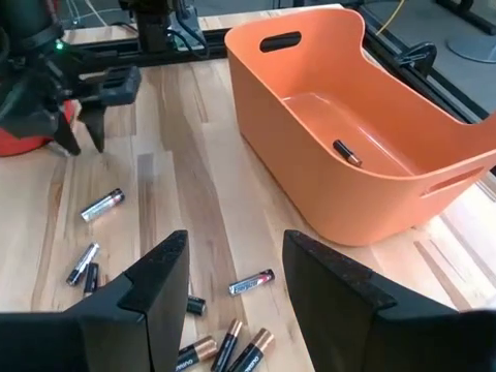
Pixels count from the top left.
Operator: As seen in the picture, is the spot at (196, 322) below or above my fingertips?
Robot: below
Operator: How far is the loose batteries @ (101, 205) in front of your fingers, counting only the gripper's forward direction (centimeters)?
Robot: 23.4 centimeters
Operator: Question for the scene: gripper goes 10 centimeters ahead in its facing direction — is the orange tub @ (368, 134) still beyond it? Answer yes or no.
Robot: yes
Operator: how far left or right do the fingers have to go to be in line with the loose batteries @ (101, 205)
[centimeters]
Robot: left 12.7 centimeters
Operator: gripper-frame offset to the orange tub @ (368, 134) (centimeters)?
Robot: right 18.7 centimeters, down 3.0 centimeters and forward 31.7 centimeters
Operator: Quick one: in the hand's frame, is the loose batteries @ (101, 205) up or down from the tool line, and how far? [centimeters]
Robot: down 8.9 centimeters
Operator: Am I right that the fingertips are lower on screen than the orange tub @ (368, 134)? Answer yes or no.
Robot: yes
